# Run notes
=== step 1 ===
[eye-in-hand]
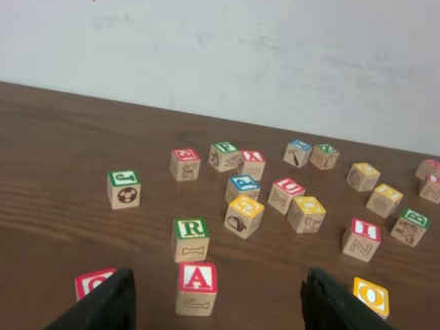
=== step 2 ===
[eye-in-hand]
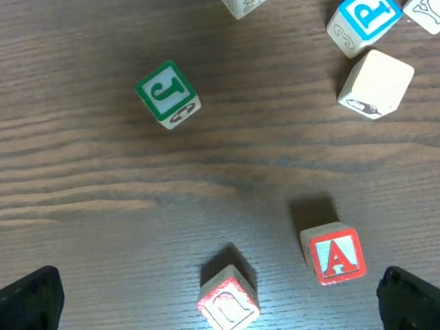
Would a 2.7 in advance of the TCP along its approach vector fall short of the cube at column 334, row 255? Yep
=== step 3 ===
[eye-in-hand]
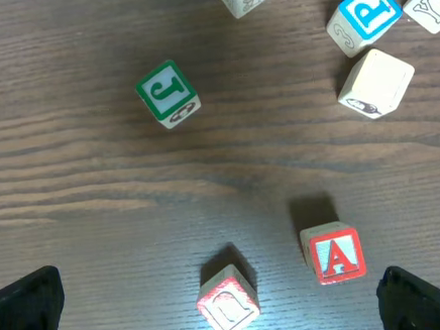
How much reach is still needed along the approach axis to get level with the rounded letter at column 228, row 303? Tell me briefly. Approx. 2.9 in.
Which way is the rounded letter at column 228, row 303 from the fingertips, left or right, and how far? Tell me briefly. Approximately 0.3 in right.
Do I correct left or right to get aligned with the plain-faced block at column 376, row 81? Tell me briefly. It's right for the plain-faced block at column 376, row 81.
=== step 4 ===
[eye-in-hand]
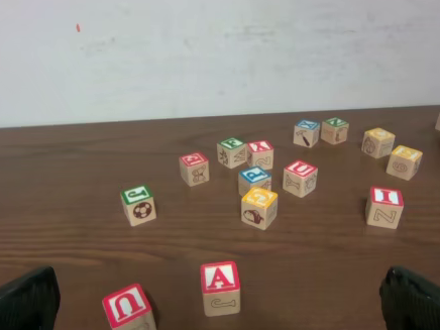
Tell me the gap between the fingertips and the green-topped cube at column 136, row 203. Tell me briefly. 10.8 in in a straight line.
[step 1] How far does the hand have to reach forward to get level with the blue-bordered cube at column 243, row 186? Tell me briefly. 10.5 in ahead.
